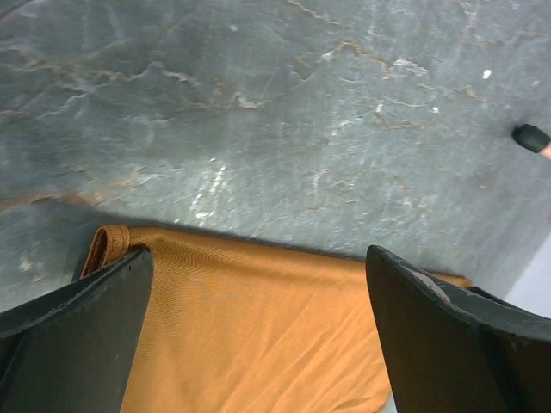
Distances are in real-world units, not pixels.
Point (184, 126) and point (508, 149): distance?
33.7cm
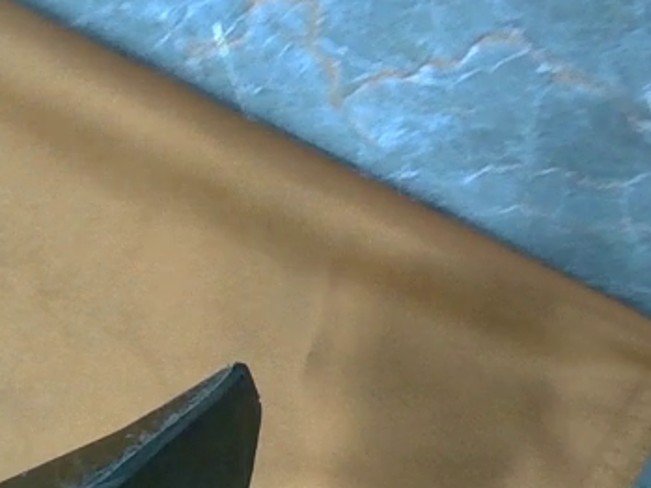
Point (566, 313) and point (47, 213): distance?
11.5cm
